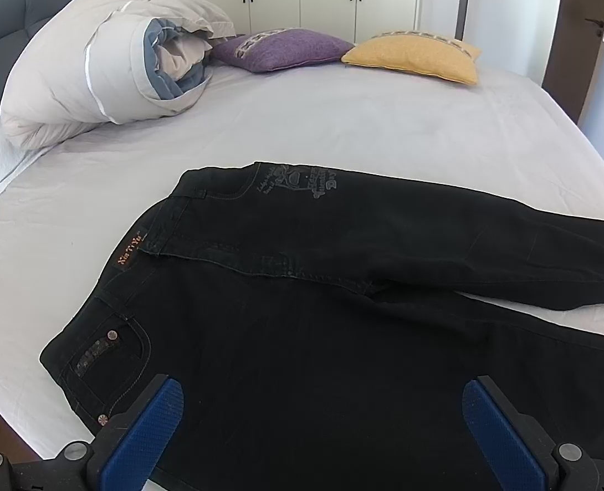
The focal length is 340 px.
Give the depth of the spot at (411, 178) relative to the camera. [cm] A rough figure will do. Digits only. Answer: 58
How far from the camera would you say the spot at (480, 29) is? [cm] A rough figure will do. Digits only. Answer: 265
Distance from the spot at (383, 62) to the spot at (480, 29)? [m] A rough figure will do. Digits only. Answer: 2.64
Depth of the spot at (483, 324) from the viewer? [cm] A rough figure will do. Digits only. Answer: 33
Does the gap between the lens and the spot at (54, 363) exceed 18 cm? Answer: yes
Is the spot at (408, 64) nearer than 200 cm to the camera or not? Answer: yes
